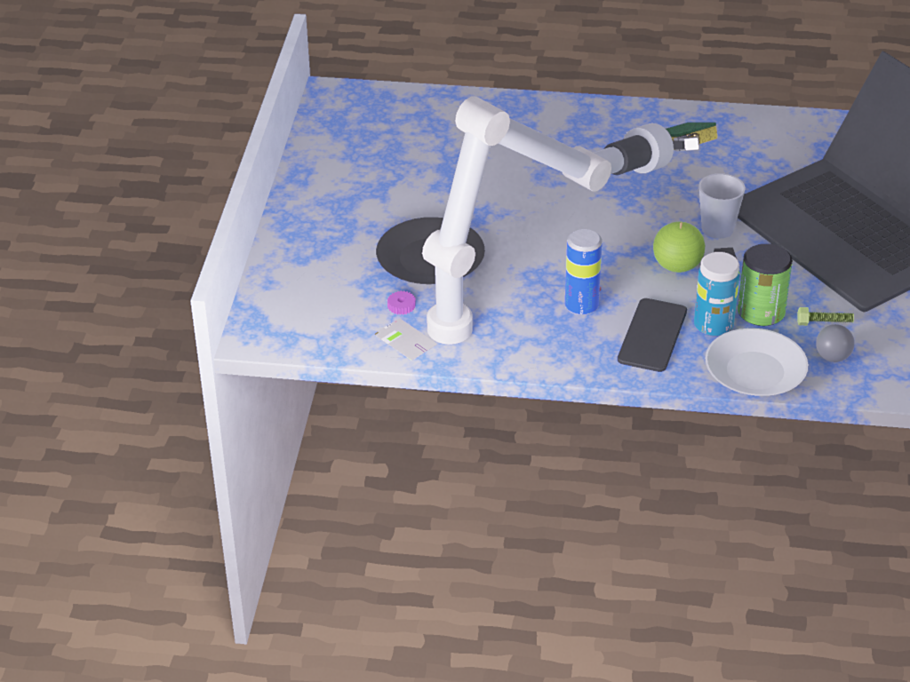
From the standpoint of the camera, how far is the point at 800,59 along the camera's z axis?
4691 millimetres

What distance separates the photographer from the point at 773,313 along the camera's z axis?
9.533ft

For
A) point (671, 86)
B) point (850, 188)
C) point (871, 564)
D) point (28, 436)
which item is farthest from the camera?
point (671, 86)

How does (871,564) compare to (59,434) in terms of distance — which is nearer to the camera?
(871,564)

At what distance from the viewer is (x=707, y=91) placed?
4.590m

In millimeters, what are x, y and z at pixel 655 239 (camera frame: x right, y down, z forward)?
(317, -161, 3007)

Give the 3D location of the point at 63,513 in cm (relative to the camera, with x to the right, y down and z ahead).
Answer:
(-72.9, 32.2, 353.8)

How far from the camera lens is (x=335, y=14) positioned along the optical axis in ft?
15.977

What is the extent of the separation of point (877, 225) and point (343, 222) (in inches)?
34.39

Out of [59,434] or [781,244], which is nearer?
[781,244]

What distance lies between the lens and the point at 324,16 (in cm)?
486.4

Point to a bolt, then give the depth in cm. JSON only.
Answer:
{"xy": [822, 317], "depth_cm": 291.6}

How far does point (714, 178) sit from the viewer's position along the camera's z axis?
121.46 inches

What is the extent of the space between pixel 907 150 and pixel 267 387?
1.156 m

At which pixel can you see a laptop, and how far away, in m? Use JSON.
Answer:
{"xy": [850, 198], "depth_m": 3.150}

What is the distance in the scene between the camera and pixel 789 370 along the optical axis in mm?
2836

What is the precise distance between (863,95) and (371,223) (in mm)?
853

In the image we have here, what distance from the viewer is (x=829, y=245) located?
3057mm

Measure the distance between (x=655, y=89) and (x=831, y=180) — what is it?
145.6cm
